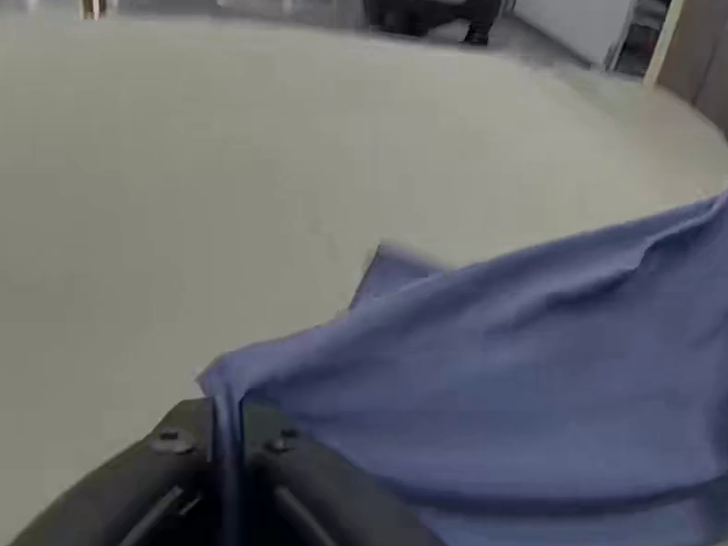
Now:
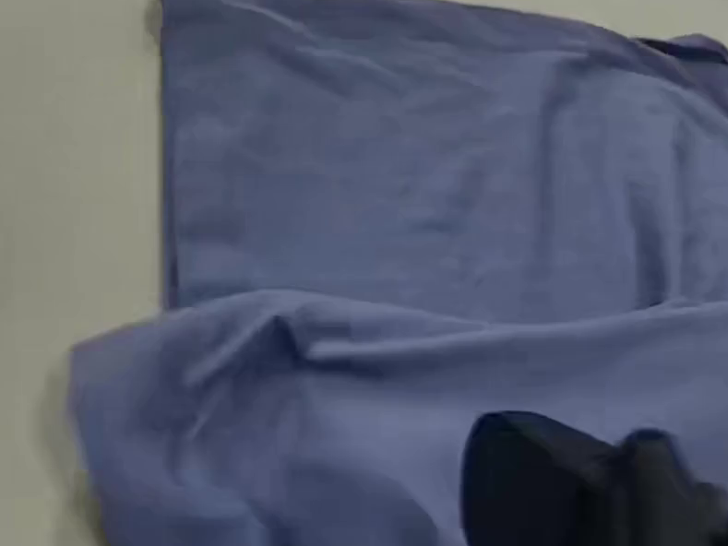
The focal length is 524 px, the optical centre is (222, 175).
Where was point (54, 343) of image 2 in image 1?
[120, 441]
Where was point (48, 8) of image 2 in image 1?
[95, 253]
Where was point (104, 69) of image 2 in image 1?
[133, 298]
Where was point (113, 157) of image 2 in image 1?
[142, 351]
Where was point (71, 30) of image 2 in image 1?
[111, 270]
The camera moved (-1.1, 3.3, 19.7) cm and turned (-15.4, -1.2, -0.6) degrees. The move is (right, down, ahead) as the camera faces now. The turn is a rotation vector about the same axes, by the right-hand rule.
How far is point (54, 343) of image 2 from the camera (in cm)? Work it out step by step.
Same point in image 1: (120, 441)
Lens distortion: too large to triangulate
Depth ≈ 14.7 cm
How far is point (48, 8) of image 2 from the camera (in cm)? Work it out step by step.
Same point in image 1: (95, 253)
Lens distortion: too large to triangulate
Depth ≈ 25.8 cm
